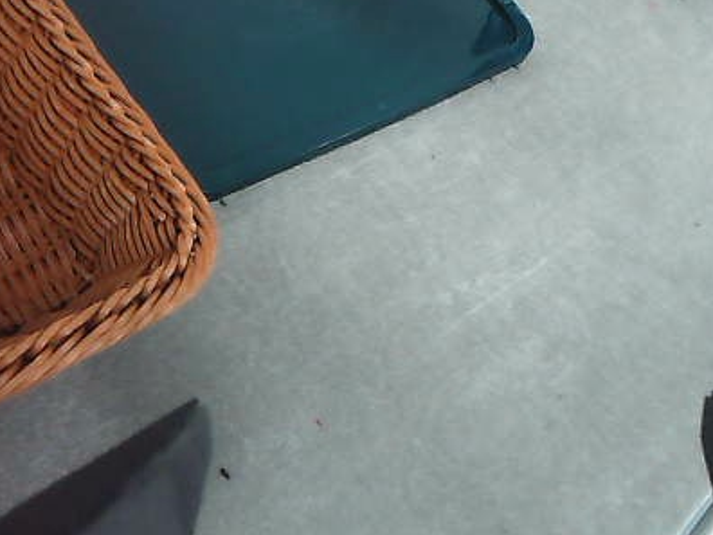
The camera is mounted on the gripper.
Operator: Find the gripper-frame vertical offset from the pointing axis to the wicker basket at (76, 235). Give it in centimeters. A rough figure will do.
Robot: 5 down
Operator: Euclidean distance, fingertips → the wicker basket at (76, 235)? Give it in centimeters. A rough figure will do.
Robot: 26
